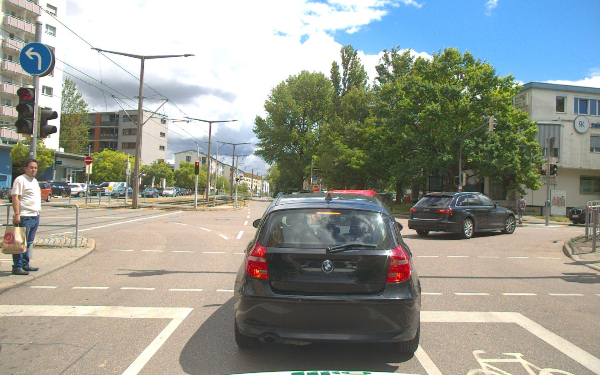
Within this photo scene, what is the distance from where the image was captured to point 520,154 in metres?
36.5

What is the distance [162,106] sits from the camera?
3322cm

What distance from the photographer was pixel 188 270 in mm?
9094

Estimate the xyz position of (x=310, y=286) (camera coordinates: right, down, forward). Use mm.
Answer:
(41, 786, 4067)

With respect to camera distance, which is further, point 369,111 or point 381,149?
point 369,111

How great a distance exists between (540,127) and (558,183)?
551 cm

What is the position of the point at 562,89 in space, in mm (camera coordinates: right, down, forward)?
(21930, -7667, 42880)

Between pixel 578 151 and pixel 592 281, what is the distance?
39.5 meters

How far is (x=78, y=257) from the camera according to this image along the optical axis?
991 cm

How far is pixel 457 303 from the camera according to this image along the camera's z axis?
6715mm

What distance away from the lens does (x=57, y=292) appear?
706 cm

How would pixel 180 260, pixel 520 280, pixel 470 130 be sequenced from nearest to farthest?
pixel 520 280
pixel 180 260
pixel 470 130

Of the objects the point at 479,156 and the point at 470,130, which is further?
the point at 479,156

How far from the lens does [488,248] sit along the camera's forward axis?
510 inches

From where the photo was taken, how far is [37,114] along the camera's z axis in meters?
69.5

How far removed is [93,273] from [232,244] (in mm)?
4739

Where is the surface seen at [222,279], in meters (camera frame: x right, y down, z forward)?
(-1.36, 1.49, 8.32)

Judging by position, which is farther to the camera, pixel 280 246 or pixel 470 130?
pixel 470 130

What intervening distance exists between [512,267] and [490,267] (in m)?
0.50

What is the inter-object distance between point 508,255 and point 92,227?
1363 centimetres

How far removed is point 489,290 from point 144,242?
29.2 ft

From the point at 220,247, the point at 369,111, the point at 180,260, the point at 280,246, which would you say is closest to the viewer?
the point at 280,246

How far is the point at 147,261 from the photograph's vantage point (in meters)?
9.90
